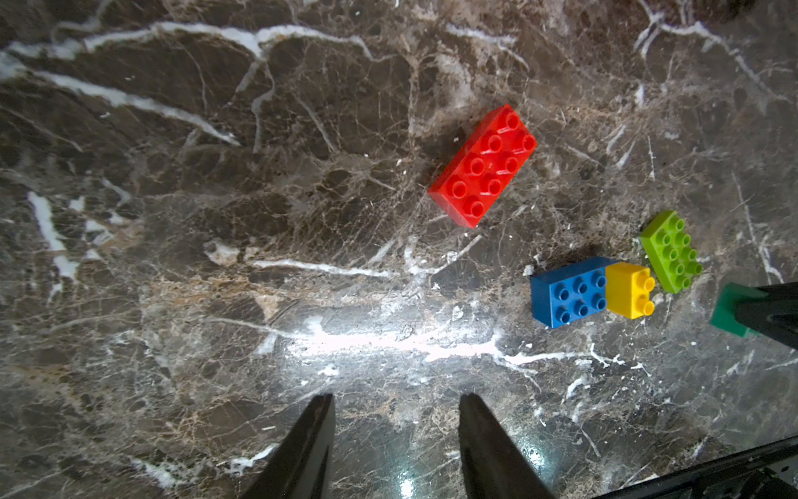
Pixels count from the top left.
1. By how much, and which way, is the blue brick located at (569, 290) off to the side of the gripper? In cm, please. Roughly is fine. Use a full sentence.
Lining my fingers up with the blue brick located at (569, 290) takes a sideways move of 12 cm to the right.
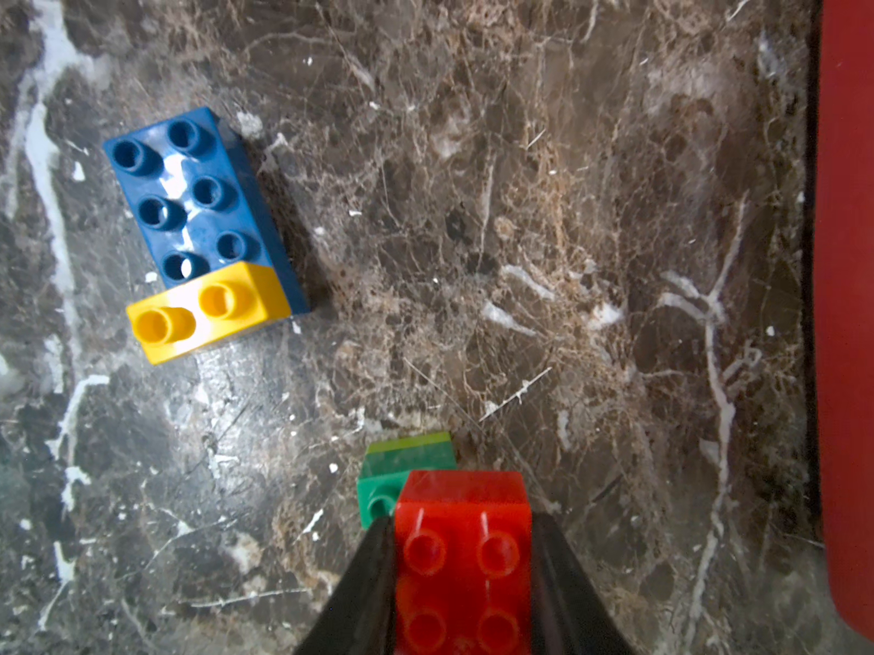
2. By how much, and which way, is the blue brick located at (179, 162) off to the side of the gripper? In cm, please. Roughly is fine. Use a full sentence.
Lining my fingers up with the blue brick located at (179, 162) takes a sideways move of 9 cm to the left.
